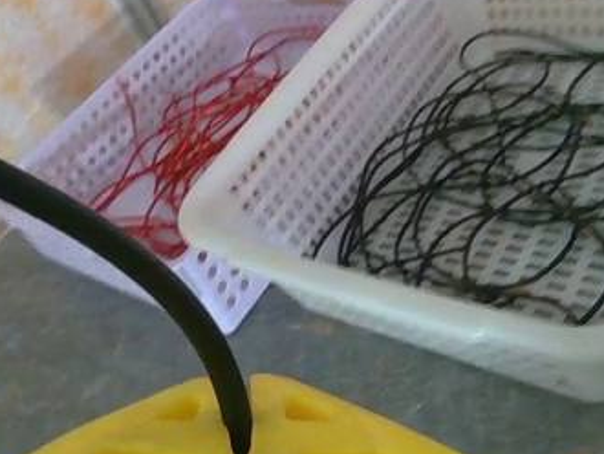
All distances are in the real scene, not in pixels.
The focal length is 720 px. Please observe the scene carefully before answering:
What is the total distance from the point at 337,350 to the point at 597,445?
0.149 m

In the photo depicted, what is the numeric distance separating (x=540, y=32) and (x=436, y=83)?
89 mm

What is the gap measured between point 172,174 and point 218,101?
0.101 metres

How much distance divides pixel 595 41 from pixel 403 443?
0.524 meters

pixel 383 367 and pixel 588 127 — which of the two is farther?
pixel 588 127

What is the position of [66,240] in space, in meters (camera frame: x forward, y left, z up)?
(0.509, 0.170, -0.010)

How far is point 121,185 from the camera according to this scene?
2.119ft

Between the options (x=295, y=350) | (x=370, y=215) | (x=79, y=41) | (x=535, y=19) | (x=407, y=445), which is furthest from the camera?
(x=79, y=41)

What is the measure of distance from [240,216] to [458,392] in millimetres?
157

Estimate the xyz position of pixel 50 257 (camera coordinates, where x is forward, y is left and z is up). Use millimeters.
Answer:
(609, 217, -26)

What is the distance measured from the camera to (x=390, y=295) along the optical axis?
1.037ft

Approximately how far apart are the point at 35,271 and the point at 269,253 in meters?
0.340

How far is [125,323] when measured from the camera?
1.740ft

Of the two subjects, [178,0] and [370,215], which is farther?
[178,0]

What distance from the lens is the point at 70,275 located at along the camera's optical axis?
1.957 ft

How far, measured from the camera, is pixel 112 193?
25.37 inches

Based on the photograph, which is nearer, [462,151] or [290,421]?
[290,421]

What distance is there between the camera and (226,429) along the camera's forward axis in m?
0.078

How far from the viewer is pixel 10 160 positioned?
2.510 ft

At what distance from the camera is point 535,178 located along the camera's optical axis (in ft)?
1.521

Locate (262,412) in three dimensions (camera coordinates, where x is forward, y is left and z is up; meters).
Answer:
(0.081, 0.005, -0.020)

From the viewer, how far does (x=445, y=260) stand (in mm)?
448

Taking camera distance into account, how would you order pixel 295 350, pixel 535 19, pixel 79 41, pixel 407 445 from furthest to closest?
1. pixel 79 41
2. pixel 535 19
3. pixel 295 350
4. pixel 407 445
